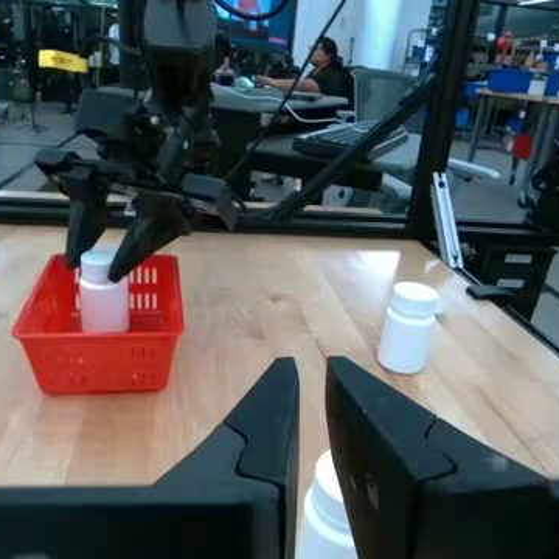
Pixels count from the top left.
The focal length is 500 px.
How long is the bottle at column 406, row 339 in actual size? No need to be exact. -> 0.08 m
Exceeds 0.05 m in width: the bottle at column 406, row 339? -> no
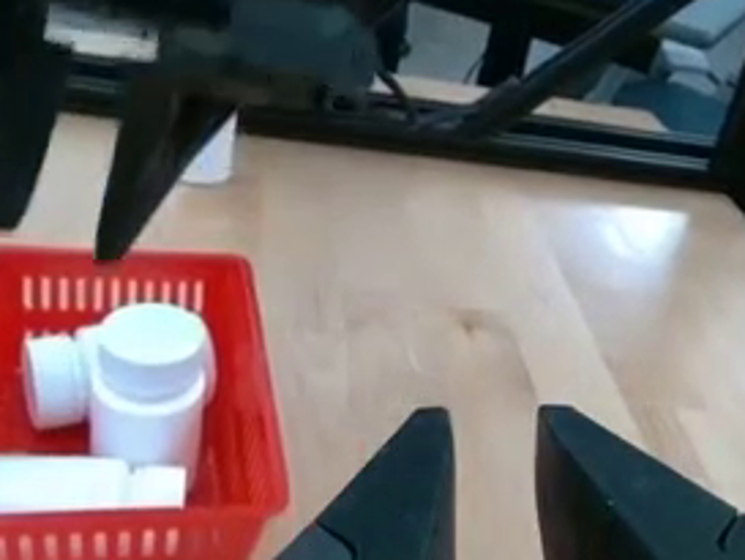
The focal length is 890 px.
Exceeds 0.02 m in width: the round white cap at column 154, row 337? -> yes
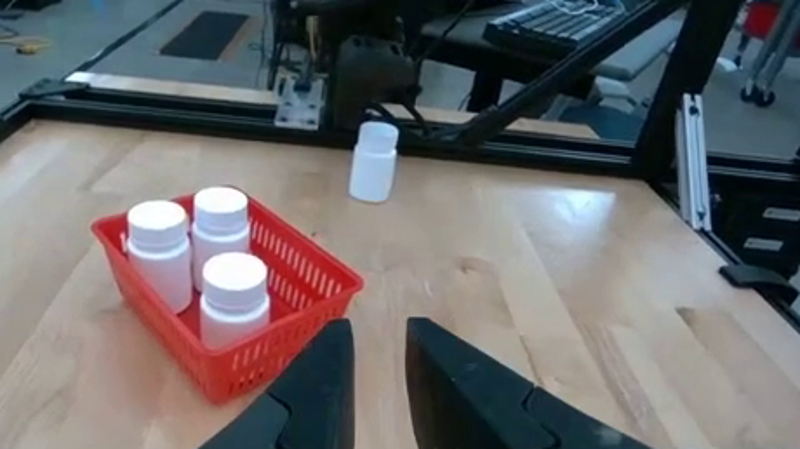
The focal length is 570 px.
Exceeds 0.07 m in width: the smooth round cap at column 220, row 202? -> no
